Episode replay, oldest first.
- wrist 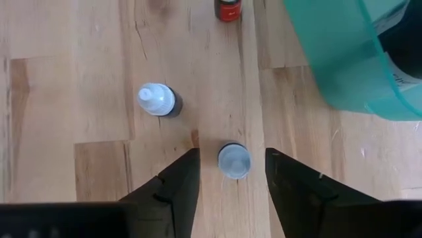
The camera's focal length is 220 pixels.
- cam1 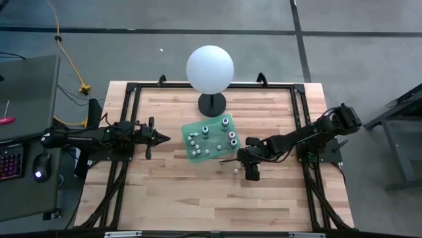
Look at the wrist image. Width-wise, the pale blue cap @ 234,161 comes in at 1.7 centimeters.
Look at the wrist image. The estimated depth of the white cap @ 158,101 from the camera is 10.8 centimeters.
